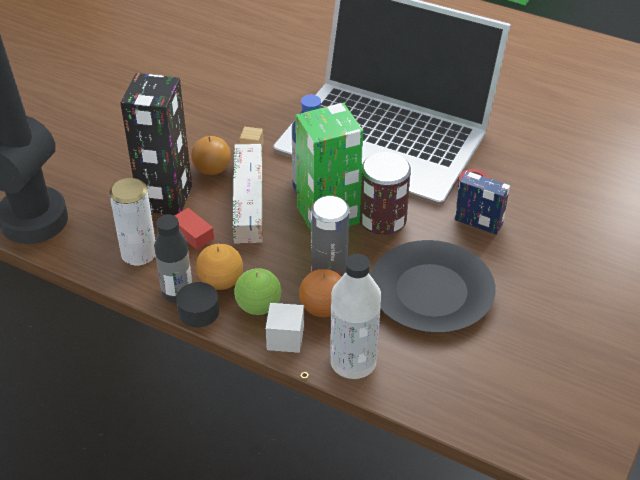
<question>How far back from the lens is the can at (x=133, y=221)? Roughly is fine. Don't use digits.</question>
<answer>one hundred forty-three centimetres</answer>
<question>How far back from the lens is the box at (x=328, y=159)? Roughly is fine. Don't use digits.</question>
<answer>one hundred forty-four centimetres</answer>
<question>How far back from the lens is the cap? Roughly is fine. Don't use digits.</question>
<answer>one hundred forty centimetres</answer>
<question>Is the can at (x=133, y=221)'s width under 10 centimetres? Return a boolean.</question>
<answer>true</answer>
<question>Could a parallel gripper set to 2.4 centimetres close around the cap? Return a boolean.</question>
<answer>false</answer>
